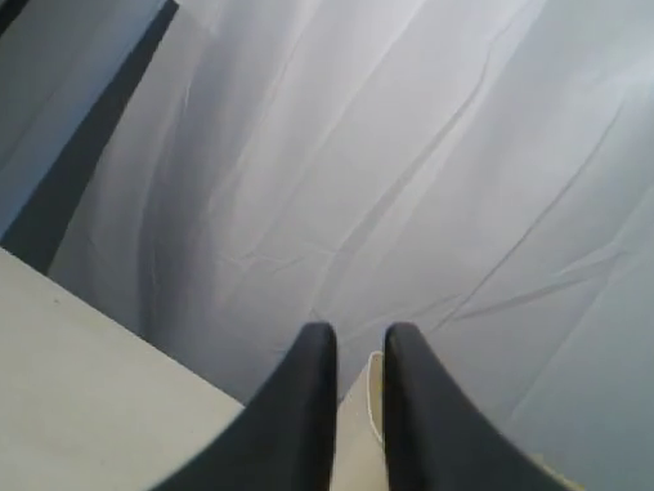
depth of the spot at (195, 132)
In m, please. -> 0.879
I need to know if the spot at (216, 285) is closer than 1.4 meters to the camera. -> yep
Need depth of the spot at (220, 141) from the camera. In m, please. -> 0.859
